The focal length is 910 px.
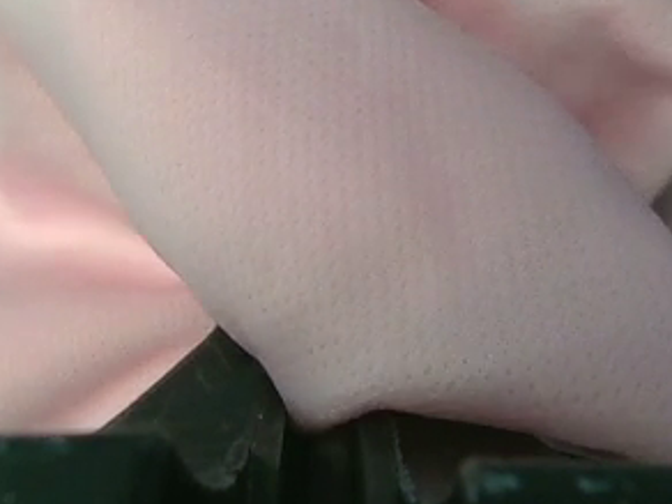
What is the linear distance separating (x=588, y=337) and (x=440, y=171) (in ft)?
0.07

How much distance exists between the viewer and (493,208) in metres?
0.09

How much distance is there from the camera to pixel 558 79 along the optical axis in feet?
0.39

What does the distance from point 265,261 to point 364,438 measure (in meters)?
0.02

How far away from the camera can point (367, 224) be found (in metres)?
0.09

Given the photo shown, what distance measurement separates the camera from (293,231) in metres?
0.09

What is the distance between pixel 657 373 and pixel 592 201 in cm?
1.8

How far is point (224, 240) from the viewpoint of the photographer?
0.289 feet

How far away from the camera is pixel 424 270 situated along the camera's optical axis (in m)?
0.09

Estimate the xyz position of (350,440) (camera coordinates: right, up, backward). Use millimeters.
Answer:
(1, -17, -83)

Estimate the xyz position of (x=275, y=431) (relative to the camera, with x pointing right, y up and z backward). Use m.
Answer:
(-0.005, -0.016, -0.083)

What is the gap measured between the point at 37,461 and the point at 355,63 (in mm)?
66

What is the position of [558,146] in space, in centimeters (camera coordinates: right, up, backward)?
(2.3, 1.1, -9.3)

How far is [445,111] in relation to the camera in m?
0.09

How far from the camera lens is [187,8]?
9.5 centimetres

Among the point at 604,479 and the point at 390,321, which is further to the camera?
the point at 390,321

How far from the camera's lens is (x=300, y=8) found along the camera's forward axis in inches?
3.75

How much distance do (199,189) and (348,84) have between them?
1.8 cm

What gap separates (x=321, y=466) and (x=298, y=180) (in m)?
0.03
